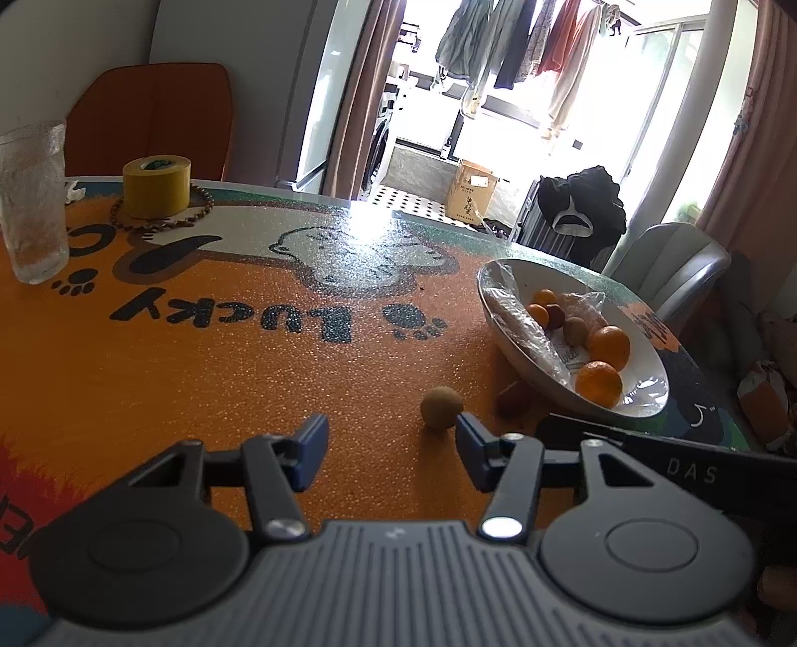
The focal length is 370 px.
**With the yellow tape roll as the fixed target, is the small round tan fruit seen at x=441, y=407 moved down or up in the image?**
up

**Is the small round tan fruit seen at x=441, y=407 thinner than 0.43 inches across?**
no

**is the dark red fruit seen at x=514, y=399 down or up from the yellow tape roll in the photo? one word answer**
down

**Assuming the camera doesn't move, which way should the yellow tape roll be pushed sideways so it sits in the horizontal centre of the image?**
right

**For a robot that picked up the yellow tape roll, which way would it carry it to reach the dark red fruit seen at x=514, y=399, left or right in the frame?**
right

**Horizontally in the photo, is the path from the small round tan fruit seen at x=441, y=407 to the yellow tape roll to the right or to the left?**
left

